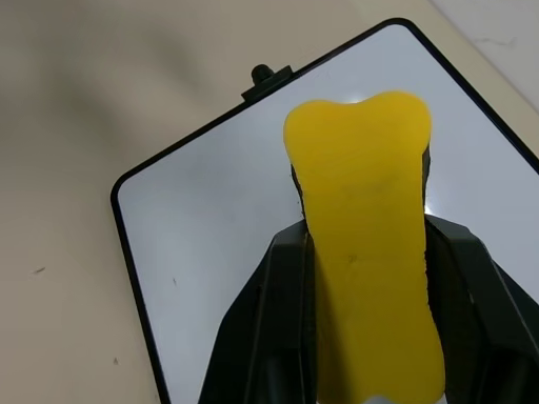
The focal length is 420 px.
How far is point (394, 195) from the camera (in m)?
0.085
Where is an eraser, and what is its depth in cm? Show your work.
Position in the image: (364, 249)
Endpoints: (356, 103), (372, 397)
Size in pixels = √((372 - 356)² + (397 - 103)²) = 294 px
Actual size ≈ 6.3 cm
Depth = focal length · actual size / size in pixels = 420 · 6.3 / 294 = 9.0 cm
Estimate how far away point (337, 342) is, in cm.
8.4
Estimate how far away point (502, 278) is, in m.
0.072
